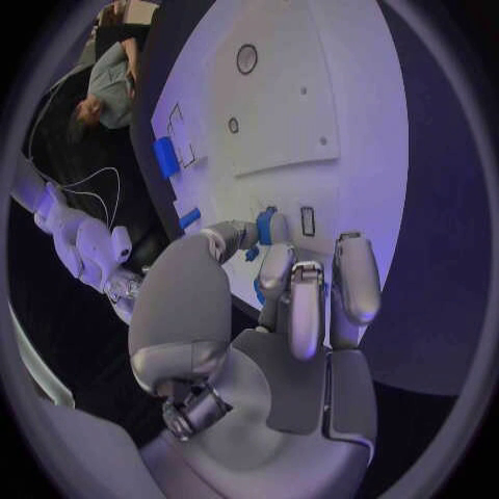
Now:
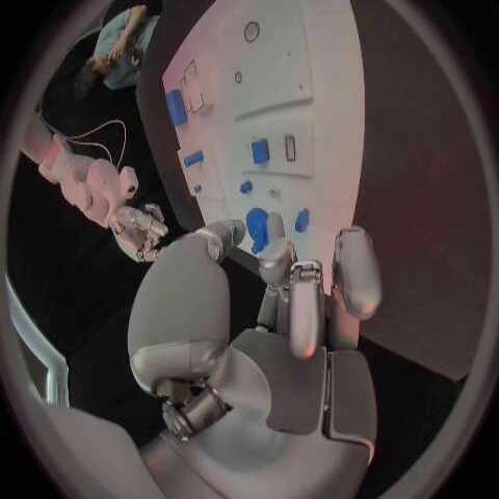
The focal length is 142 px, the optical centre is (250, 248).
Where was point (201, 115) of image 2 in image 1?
[194, 170]
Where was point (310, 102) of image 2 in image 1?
[336, 162]
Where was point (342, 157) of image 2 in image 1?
[374, 232]
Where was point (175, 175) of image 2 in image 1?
[174, 225]
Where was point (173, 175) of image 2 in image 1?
[172, 224]
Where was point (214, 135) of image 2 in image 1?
[211, 194]
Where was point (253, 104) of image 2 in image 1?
[256, 161]
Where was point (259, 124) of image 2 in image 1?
[265, 187]
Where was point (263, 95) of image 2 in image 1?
[269, 149]
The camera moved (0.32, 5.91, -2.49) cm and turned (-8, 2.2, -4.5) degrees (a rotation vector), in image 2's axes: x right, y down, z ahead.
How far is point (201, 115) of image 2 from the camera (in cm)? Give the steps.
In image 1: (194, 170)
Lens distortion: too large to triangulate
Estimated depth: about 20.0 cm
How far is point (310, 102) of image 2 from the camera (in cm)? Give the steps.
In image 1: (336, 162)
Lens distortion: too large to triangulate
Estimated depth: about 10.4 cm
